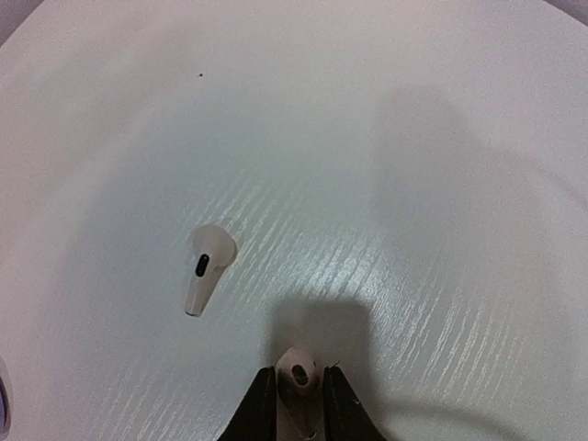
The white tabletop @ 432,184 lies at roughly 11.4 cm from the camera.
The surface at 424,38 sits 13.9 cm from the camera.
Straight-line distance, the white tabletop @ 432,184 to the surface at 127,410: 15.1 cm.
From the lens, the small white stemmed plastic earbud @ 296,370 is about 9.4 cm away.
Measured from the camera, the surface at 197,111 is 13.6 cm away.
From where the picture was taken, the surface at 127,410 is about 9.7 cm away.
